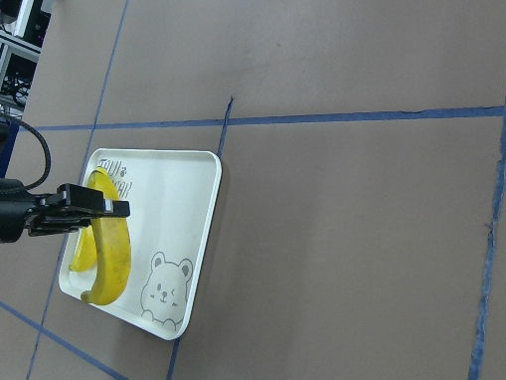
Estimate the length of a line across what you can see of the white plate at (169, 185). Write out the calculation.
Actual size: about 26.8 cm
Edge pixels: (121, 317), (158, 150)
Size in the image = sqrt((158 - 121)^2 + (317 - 150)^2) = 171 px
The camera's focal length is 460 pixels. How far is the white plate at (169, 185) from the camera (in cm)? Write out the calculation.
Distance from the camera = focal length * actual size / size in the image = 460 * 26.8 / 171 = 72.1 cm
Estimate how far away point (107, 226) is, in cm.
57.4
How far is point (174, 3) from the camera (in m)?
0.842
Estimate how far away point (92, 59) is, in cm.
100.1
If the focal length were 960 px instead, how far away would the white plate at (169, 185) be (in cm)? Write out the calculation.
Distance from the camera = focal length * actual size / size in the image = 960 * 26.8 / 171 = 150.5 cm
